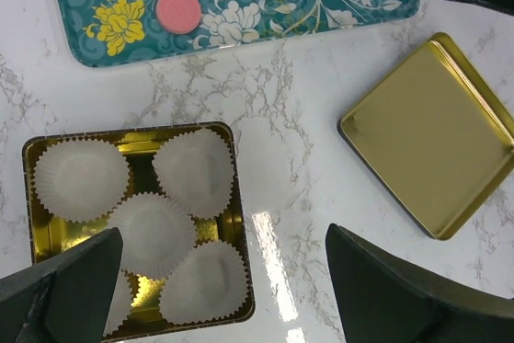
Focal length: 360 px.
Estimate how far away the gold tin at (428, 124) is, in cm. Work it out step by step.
Real span: about 17.5 cm
Opposite edges: (386, 76), (489, 194)
Span in the image = sqrt((489 - 386)^2 + (194 - 76)^2) = 157 px
Distance from the camera = focal length * real span / span in the image = 360 * 17.5 / 157 = 40.1 cm
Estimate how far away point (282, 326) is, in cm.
35.5
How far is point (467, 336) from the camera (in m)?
0.062
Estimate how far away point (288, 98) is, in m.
0.376
